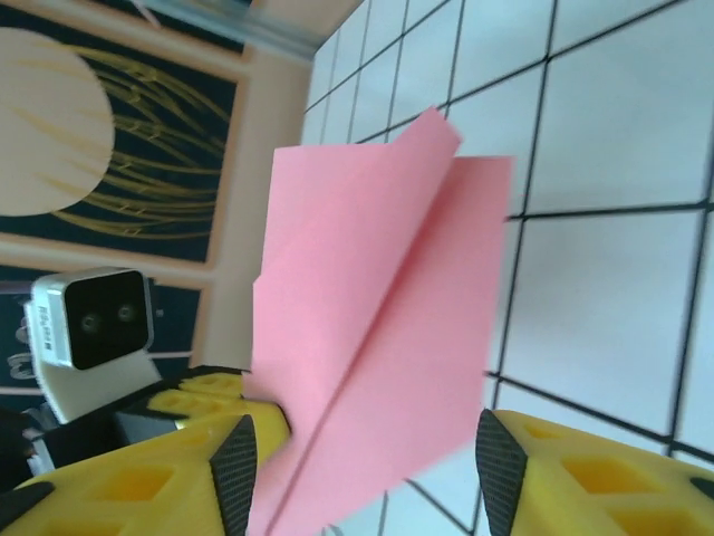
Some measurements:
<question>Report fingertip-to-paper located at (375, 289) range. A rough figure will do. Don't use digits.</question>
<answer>Seven centimetres.</answer>
